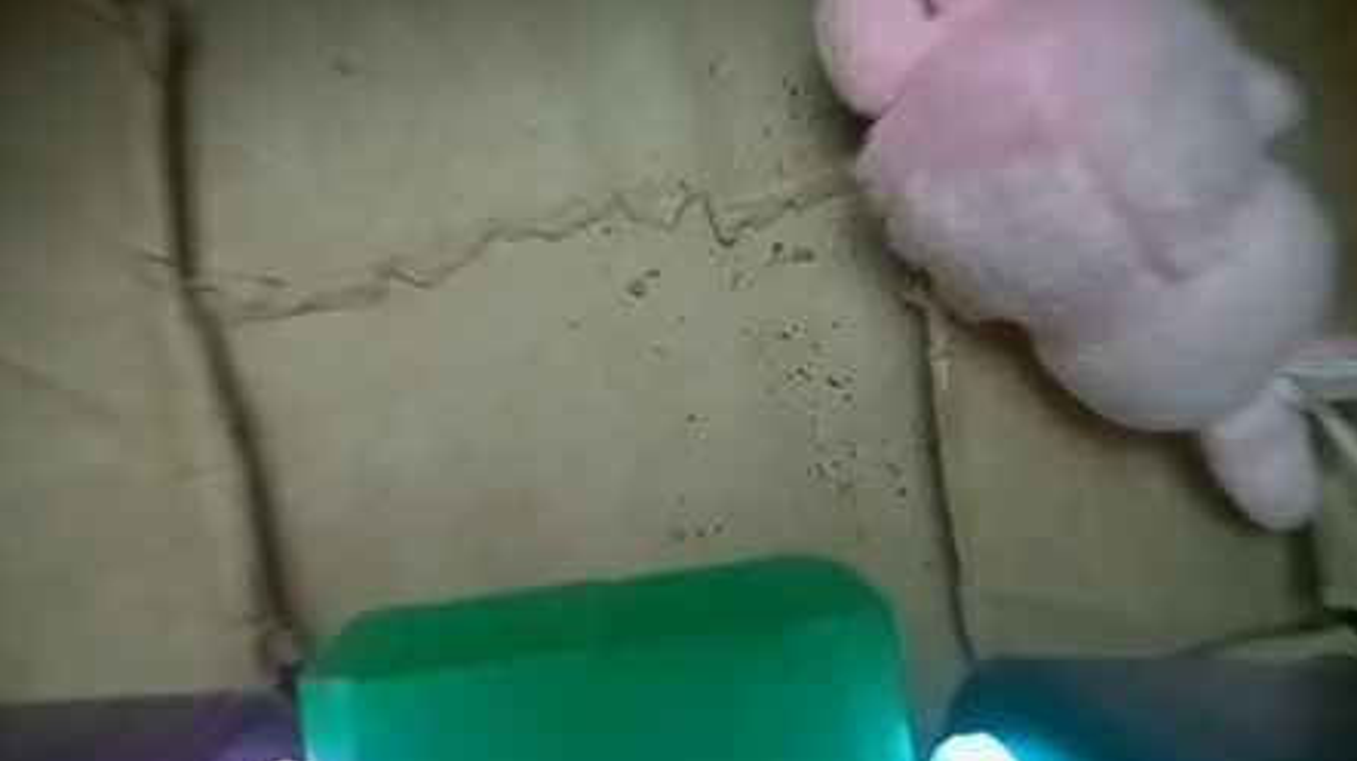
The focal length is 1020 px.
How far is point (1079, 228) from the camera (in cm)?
12.1
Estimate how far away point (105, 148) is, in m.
0.15
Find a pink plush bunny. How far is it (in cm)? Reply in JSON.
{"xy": [1085, 191], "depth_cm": 12.0}
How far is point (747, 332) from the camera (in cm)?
16.2
